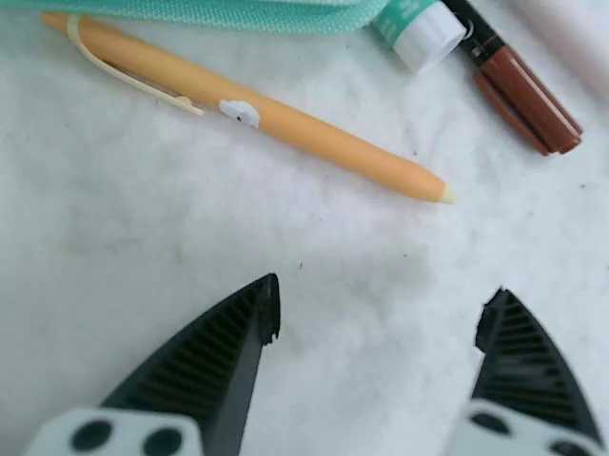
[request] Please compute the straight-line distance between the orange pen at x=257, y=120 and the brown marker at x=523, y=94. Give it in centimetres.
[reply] 8.7 cm.
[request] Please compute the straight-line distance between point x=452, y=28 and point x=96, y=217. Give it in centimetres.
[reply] 12.6 cm.
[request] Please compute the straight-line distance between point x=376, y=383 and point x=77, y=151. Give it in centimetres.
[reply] 12.2 cm.
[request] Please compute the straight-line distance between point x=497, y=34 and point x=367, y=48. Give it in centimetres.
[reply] 4.2 cm.
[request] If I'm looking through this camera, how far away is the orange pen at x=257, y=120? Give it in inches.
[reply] 5.4 in.
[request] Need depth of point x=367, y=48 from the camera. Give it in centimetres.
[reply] 14.8 cm.
